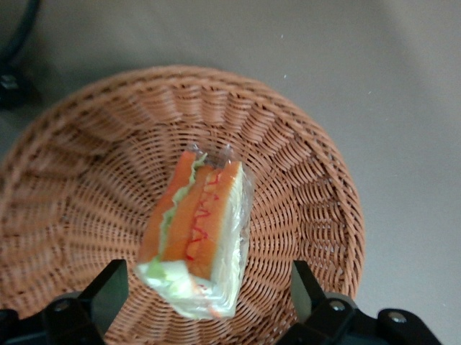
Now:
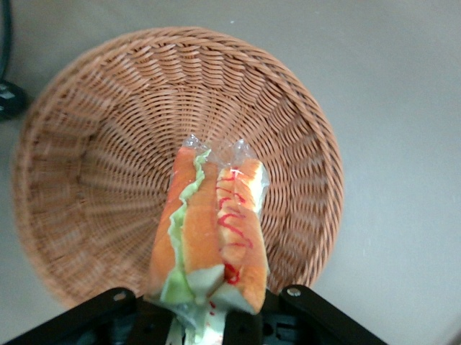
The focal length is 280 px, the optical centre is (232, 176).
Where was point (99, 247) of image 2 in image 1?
[68, 282]
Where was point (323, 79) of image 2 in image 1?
[356, 160]
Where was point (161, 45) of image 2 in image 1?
[214, 89]
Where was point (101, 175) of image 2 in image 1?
[97, 202]
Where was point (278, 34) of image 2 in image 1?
[326, 103]
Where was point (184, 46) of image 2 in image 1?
[238, 97]
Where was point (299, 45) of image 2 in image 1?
[343, 120]
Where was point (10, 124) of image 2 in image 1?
[2, 115]
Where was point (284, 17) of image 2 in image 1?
[337, 88]
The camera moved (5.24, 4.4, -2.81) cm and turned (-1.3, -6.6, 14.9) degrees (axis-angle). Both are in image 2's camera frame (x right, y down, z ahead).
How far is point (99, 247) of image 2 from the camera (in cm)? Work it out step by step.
Same point in image 1: (68, 282)
Lens distortion: small
Without the rotation = (68, 282) rotated by (1.3, 6.6, -14.9) degrees = (139, 302)
Shift in y = 302 - 247 = 55 px
Pixels from centre = 302 - 176 = 126 px
Depth = (focal length * move down - pixels from centre * move ahead) / shift = (280 * 4.4 - 126 * (-2.81)) / 55 = (1232 - (-354.06)) / 55 = 1586.06 / 55 = 28.8 cm
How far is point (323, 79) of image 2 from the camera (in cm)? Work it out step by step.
Same point in image 1: (356, 160)
Lens distortion: small
Without the rotation = (356, 160) rotated by (1.3, 6.6, -14.9) degrees = (387, 115)
Shift in x = 387 - 323 = 64 px
Pixels from centre = 387 - 232 = 155 px
Depth = (focal length * move right - pixels from centre * move ahead) / shift = (280 * 5.24 - 155 * (-2.81)) / 64 = (1467.2 - (-435.55)) / 64 = 1902.75 / 64 = 29.7 cm
